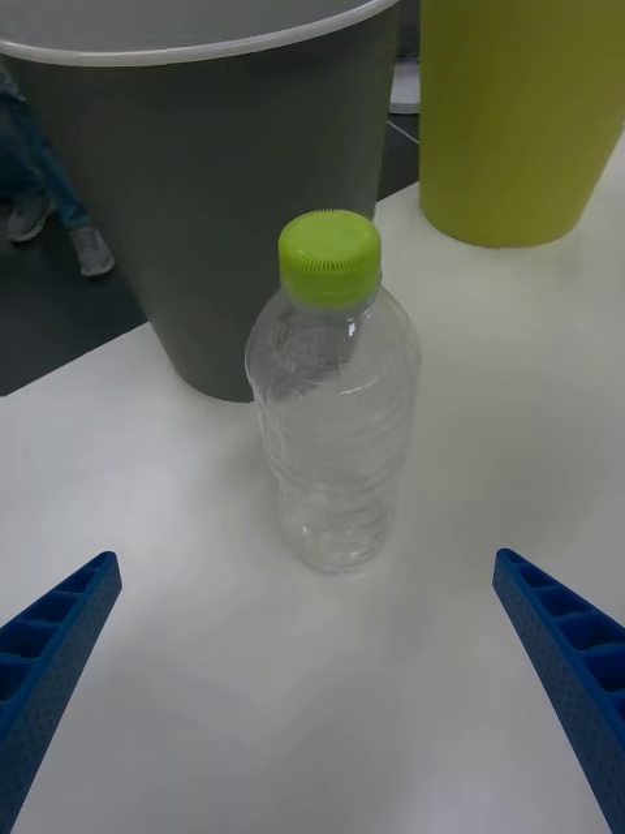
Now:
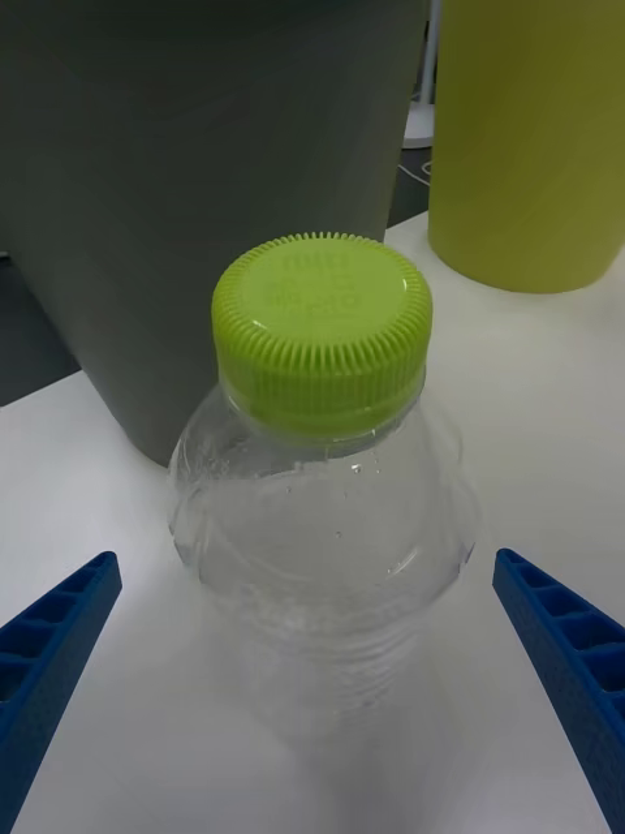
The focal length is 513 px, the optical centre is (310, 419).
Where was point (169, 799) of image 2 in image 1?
[235, 613]
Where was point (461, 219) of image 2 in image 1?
[445, 187]
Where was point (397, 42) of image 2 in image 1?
[374, 68]
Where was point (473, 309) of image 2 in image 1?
[457, 264]
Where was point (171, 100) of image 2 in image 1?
[227, 122]
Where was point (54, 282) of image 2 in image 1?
[137, 248]
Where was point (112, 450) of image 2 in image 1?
[167, 387]
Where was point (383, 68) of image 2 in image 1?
[365, 87]
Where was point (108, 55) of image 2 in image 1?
[191, 98]
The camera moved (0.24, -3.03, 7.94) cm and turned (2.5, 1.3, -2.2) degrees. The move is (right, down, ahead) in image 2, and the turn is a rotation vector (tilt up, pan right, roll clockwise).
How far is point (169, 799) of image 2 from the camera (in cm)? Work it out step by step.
Same point in image 1: (235, 613)
Lens distortion: small
With the camera's turn undone = (235, 613) rotated by (-2.5, -1.3, 2.2) degrees = (214, 636)
Shift in y = 636 − 799 = -163 px
Pixels from centre = 636 − 419 = 217 px
Depth = (focal length × move down − pixels from centre × move ahead) / shift = (513 × (-3.03) − 217 × 7.94) / (-163) = (-1554.39 − 1722.98) / (-163) = -3277.37 / (-163) = 20.1 cm
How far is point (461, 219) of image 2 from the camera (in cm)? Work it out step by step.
Same point in image 1: (445, 187)
Lens distortion: small
With the camera's turn undone = (445, 187) rotated by (-2.5, -1.3, 2.2) degrees = (438, 220)
Shift in x = 438 − 461 = -23 px
Pixels from centre = 438 − 310 = 128 px
Depth = (focal length × move right − pixels from centre × move ahead) / shift = (513 × 0.24 − 128 × 7.94) / (-23) = (123.12 − 1016.32) / (-23) = -893.2 / (-23) = 38.8 cm
